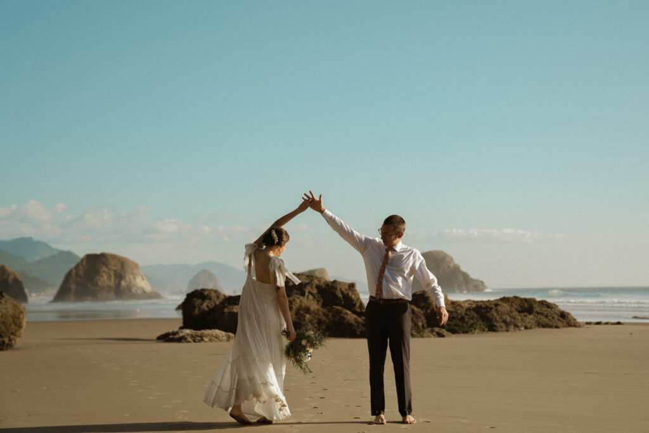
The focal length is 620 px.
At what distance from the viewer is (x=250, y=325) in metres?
6.32

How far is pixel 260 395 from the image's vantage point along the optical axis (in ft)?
20.0

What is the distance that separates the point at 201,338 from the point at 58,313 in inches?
976

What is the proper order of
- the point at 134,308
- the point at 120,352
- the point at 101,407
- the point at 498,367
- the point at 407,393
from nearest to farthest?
1. the point at 407,393
2. the point at 101,407
3. the point at 498,367
4. the point at 120,352
5. the point at 134,308

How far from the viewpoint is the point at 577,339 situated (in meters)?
15.7

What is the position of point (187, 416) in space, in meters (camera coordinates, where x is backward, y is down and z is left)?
(-6.60, 2.12, 1.45)

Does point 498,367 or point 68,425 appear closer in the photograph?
point 68,425

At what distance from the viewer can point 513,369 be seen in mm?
10164

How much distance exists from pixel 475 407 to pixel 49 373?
6916 millimetres

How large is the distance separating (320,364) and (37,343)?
8.71 metres

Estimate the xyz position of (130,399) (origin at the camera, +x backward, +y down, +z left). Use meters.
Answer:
(-7.63, 2.24, 2.37)

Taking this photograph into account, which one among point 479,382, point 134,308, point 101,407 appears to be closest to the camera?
point 101,407

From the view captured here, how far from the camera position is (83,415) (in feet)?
21.9

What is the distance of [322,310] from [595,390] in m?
9.98

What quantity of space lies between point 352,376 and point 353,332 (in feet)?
24.2

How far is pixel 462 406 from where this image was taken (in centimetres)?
691

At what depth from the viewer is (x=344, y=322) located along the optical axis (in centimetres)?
1692

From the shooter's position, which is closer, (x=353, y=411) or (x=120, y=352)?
(x=353, y=411)

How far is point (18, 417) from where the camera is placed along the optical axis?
21.6 feet

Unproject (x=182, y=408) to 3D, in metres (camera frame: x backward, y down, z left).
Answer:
(-7.02, 2.17, 1.60)

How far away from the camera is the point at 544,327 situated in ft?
65.4

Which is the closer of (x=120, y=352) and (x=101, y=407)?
(x=101, y=407)

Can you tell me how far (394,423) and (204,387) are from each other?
3504mm
